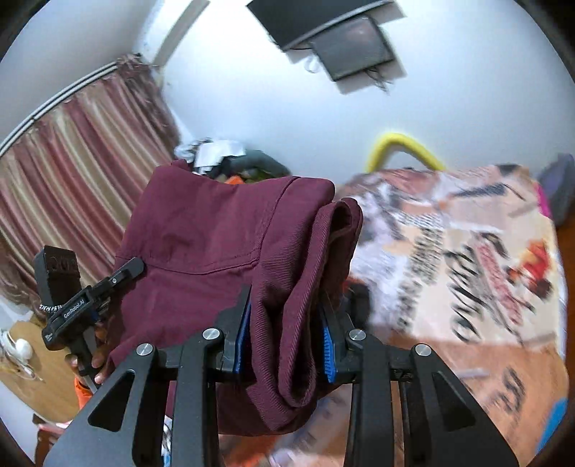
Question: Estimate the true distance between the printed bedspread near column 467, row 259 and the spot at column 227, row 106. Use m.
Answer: 1.78 meters.

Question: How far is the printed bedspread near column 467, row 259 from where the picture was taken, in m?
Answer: 0.38 meters.

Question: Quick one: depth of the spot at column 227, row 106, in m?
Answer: 1.49 meters.

